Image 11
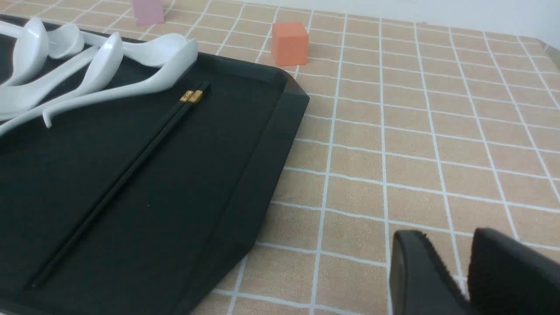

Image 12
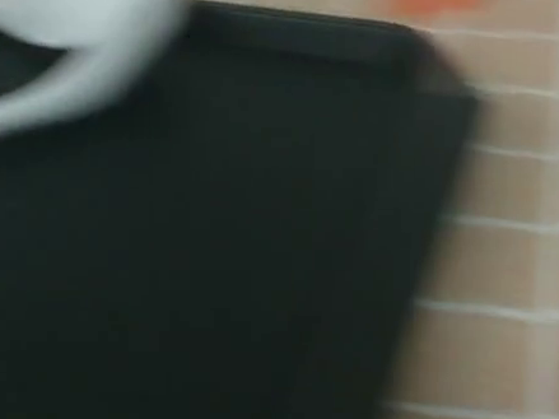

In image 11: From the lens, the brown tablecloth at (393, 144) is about 39 cm away.
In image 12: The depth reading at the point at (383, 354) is 32 cm.
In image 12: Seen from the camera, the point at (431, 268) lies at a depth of 35 cm.
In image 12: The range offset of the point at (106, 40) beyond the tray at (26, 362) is 10 cm.
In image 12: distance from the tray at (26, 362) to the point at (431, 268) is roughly 12 cm
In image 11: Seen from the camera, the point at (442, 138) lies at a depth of 40 cm.
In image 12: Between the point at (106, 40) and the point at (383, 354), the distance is 20 cm.
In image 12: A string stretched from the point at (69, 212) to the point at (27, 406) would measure 9 cm.
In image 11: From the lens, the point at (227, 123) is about 39 cm away.
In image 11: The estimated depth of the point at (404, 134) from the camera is 40 cm.
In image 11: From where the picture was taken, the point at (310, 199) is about 33 cm away.
